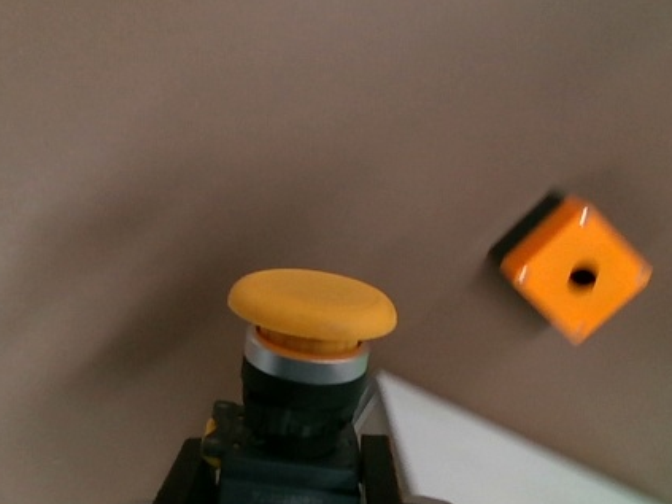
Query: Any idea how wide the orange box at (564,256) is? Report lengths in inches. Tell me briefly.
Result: The real width of the orange box at (564,256) is roughly 3.8 inches.
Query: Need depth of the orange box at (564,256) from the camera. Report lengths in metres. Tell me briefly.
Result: The range from the camera to the orange box at (564,256) is 0.435 metres.
